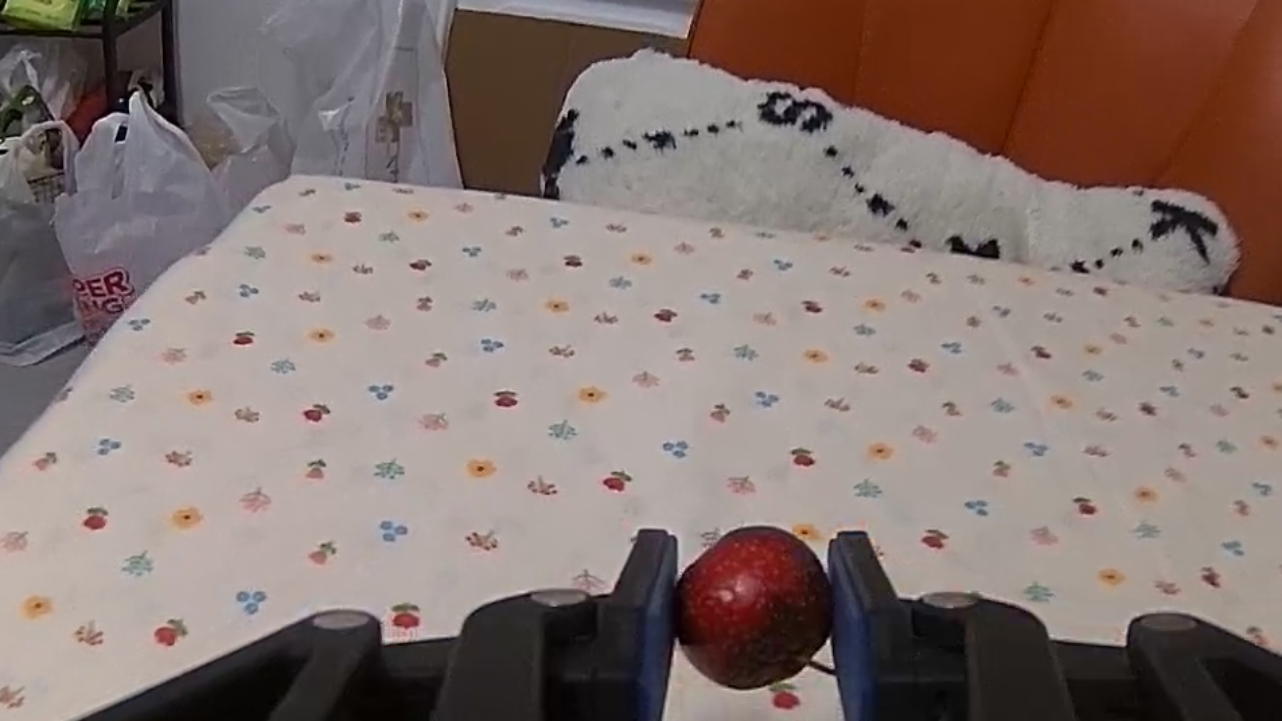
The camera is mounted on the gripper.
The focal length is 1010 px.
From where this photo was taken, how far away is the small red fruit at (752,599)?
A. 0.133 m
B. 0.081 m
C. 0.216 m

A.

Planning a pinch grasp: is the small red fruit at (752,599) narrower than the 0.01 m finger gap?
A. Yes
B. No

B.

